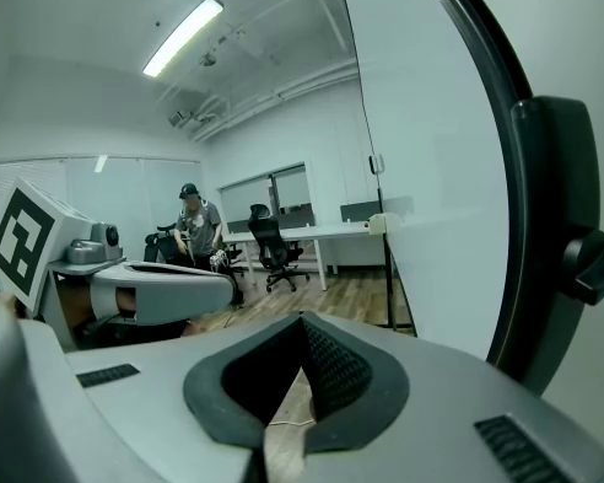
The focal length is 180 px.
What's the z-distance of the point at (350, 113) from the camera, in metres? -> About 2.229 m
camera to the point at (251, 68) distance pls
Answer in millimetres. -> About 2286 mm
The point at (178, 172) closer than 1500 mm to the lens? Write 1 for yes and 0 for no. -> 0
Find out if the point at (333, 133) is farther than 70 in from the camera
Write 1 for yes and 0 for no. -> 1
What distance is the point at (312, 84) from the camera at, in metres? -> About 2.087 m
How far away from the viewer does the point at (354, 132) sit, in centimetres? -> About 228.0 cm
